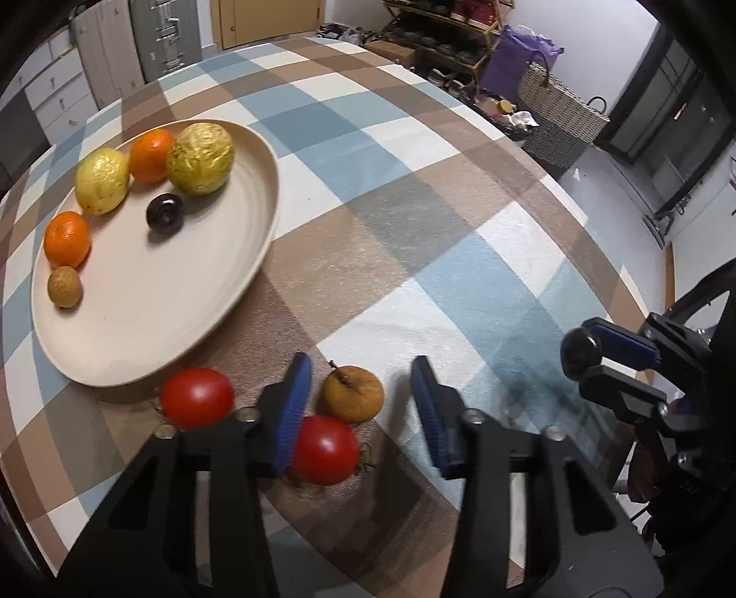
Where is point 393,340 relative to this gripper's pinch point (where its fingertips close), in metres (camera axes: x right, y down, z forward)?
(0.020, -0.004, 0.034)

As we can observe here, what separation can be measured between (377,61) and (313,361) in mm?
472

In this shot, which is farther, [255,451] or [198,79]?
[198,79]

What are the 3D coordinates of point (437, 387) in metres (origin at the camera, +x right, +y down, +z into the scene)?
(0.028, 0.036, 0.096)

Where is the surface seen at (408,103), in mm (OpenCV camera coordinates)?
(59, -230, 294)

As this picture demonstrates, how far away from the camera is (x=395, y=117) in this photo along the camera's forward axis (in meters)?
0.273

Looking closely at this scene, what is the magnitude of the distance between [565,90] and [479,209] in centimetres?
102.2

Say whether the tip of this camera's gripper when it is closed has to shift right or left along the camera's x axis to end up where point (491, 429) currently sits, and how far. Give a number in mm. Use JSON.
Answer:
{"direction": "right", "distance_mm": 38}

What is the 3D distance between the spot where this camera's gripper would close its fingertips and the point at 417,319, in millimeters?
58

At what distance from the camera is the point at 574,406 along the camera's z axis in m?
0.157

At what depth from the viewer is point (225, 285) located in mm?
157

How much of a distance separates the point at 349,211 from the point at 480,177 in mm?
143

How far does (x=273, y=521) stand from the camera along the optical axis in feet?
0.355

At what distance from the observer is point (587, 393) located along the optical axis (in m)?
0.116

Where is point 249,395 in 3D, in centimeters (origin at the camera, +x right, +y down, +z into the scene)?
(-6.1, 5.9, 13.9)

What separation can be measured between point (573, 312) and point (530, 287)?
0.174 feet

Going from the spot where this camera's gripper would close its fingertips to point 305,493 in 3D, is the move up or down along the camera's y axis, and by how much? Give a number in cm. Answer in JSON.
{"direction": "down", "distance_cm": 7.4}

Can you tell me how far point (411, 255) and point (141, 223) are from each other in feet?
0.691

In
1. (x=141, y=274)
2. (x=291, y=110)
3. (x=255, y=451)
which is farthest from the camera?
(x=291, y=110)

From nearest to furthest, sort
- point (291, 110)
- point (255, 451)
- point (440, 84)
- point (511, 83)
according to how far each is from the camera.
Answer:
point (255, 451), point (291, 110), point (511, 83), point (440, 84)

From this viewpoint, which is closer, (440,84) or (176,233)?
(176,233)

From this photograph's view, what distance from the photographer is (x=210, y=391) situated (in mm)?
114

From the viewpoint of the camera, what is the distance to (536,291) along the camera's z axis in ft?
0.644

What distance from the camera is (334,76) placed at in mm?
310

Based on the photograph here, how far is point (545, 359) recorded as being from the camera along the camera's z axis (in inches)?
6.76

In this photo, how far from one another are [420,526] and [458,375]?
0.098 m
